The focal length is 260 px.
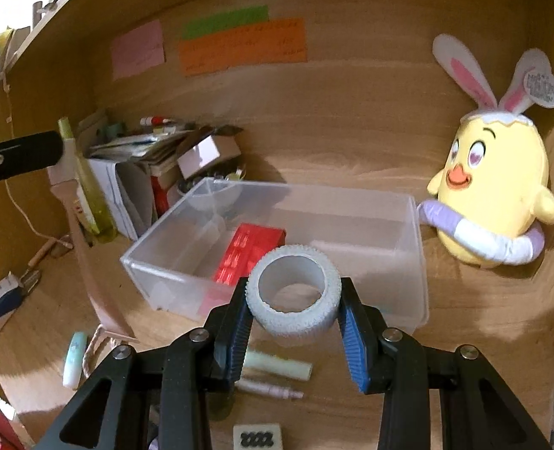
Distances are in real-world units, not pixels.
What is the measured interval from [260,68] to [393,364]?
37.8cm

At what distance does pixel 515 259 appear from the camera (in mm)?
162

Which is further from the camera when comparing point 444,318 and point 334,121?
point 334,121

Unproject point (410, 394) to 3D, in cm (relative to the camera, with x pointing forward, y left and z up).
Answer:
(4.9, -3.2, -4.2)

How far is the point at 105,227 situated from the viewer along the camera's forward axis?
378mm

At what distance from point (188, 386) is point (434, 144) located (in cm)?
38.3

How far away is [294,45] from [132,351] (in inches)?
14.48

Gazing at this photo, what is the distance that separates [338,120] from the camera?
0.339m

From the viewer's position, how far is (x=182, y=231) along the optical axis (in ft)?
0.963

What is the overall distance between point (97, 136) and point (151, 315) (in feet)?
1.254

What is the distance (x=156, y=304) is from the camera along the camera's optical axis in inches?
10.06

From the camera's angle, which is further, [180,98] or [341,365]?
[180,98]

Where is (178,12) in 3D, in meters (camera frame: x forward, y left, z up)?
(0.296, 0.166, 0.337)

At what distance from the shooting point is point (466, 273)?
242 millimetres

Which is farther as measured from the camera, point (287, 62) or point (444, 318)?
point (287, 62)

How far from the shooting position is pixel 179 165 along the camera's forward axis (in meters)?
0.370

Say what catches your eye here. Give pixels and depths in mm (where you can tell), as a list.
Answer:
- small tube (276, 368): 186 mm
- pink tube (85, 253)
- eraser (257, 438): 136 mm
- clear plastic bin (416, 262)
- white tape roll (293, 294)
- red box (251, 253): 286 mm

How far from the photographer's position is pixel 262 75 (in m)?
0.333
